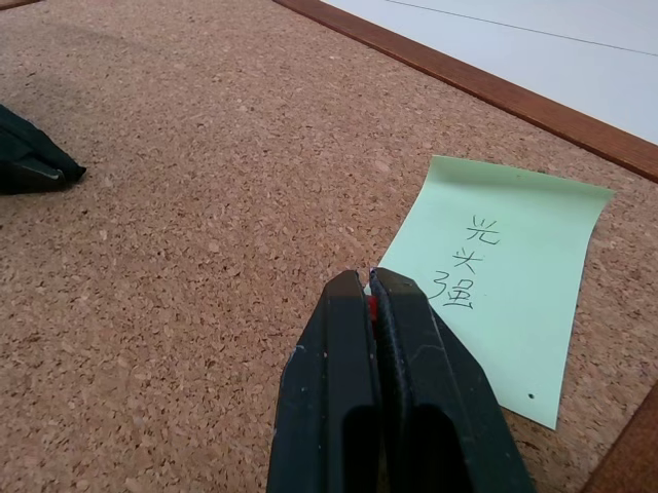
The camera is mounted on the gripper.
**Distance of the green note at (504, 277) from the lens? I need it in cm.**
11.2cm

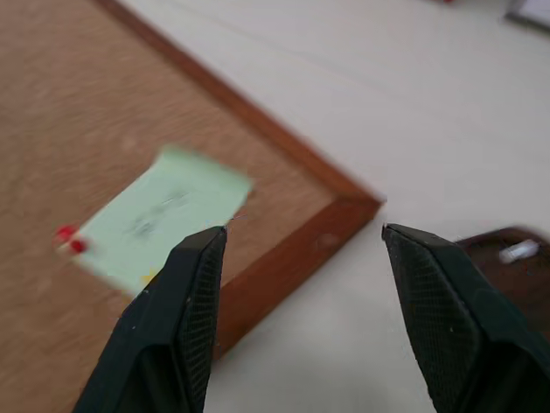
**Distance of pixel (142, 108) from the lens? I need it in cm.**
20.9cm

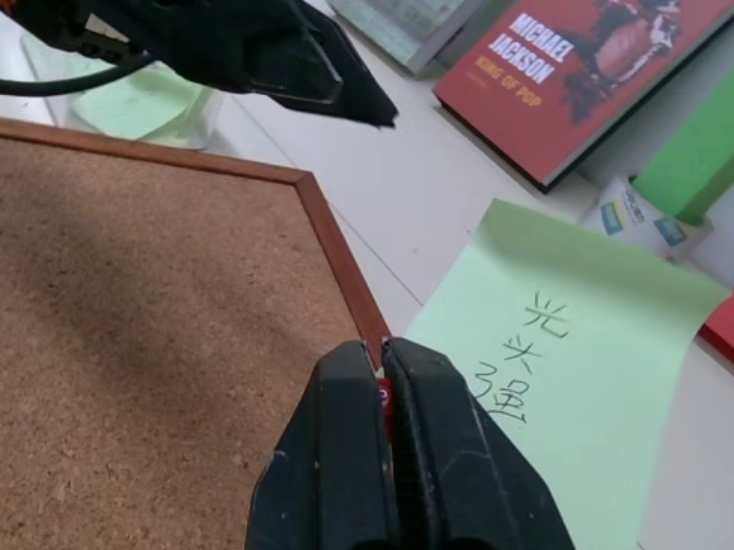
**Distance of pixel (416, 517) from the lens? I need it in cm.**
6.4cm

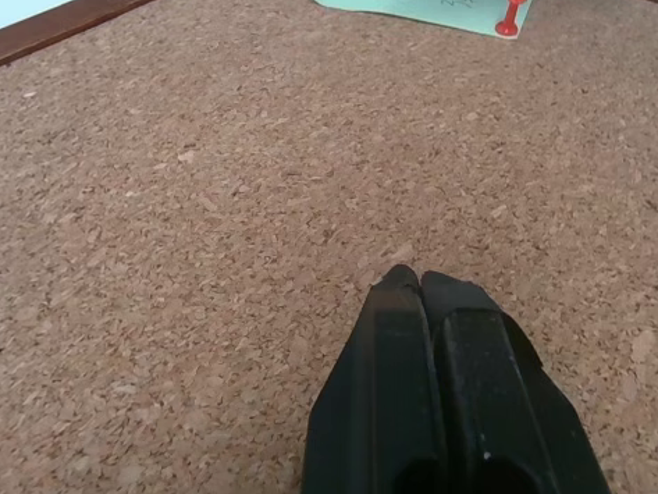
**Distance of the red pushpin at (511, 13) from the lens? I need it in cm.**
17.3cm

